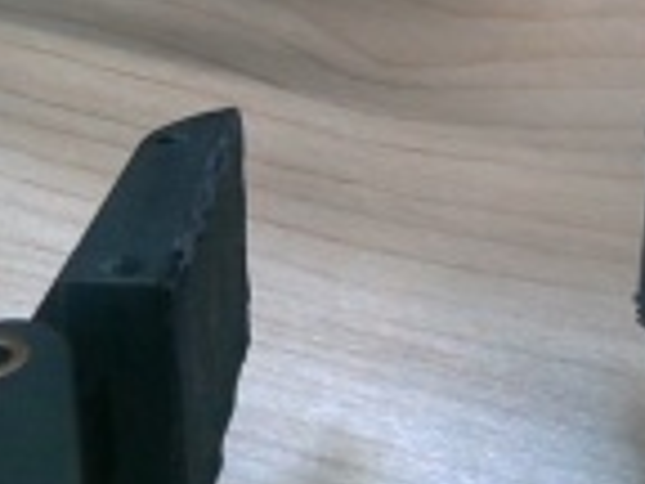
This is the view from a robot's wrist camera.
distance the spot at pixel column 512, row 163 and the spot at pixel column 288, row 333
Options: 3.7 in | 1.7 in | 1.1 in | 2.5 in
1.7 in

What's the front-to-back distance from the spot at pixel column 553, row 369 to the spot at pixel column 288, row 217, relative to the camera (inches)?
0.8 in

How far into the scene is the spot at pixel column 288, row 333, counting from the camera?
Options: 2.4 in | 5.5 in | 3.6 in
5.5 in

Tell me how far it is between the spot at pixel column 423, row 29 and the spot at pixel column 235, row 87.
Options: 0.9 in | 1.3 in | 2.0 in
1.3 in

The spot at pixel column 606, row 87 is how far from the camera?
Options: 6.0 in | 23.7 in | 9.5 in | 15.0 in
6.0 in

Tell me how far into the scene the spot at pixel column 423, row 29 sits, measured from the camera.
Options: 6.6 in | 4.4 in
6.6 in

Depth to the spot at pixel column 235, row 87, please.
Options: 6.6 in | 4.5 in
6.6 in

In this image, is the spot at pixel column 512, row 163 over 8.3 in away from the camera?
Options: No | Yes
No

